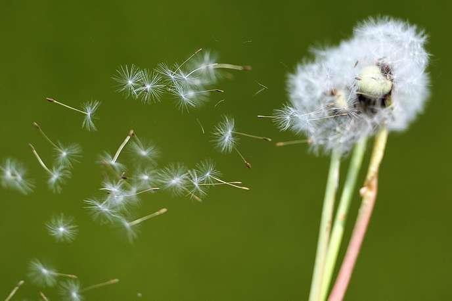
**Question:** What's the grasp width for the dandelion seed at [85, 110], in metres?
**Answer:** Roughly 0.007 m.

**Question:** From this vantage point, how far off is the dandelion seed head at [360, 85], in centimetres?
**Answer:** Roughly 20.6 cm.

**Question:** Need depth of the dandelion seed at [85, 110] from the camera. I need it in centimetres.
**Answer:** Roughly 21.3 cm.

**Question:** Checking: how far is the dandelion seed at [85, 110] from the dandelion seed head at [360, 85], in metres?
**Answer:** Roughly 0.069 m.

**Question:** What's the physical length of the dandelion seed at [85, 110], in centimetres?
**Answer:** Roughly 1.3 cm.

